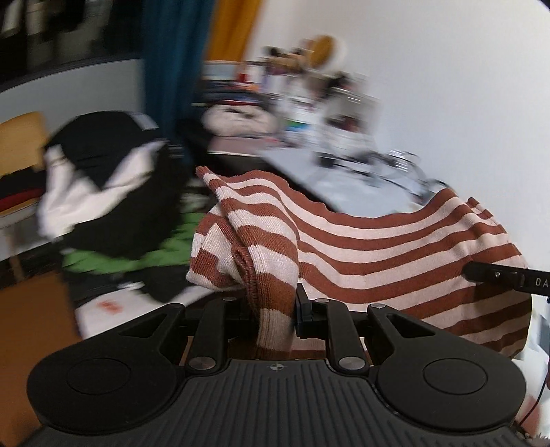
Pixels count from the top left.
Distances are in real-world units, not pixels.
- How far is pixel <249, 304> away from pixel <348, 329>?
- Looks like 45 mm.
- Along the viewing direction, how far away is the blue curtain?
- The blue curtain sits about 821 mm away.
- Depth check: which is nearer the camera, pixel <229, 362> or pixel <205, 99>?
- That would be pixel <229, 362>.
